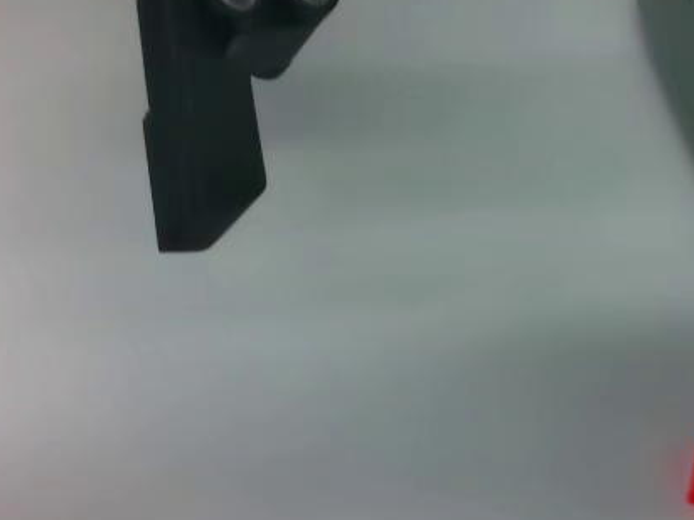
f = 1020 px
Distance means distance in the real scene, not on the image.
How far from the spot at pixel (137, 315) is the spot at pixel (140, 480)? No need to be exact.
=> Straight line: 45 millimetres.
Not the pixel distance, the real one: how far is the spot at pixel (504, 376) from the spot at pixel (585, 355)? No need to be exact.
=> Best guess: 21 millimetres.
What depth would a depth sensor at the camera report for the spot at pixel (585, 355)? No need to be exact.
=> Around 247 millimetres.
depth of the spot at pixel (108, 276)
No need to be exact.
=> The camera is 266 millimetres from the spot at pixel (108, 276).
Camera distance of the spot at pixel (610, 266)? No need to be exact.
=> Close to 264 millimetres.
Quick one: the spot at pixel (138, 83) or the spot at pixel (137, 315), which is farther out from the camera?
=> It would be the spot at pixel (138, 83).
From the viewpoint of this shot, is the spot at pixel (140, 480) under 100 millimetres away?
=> no
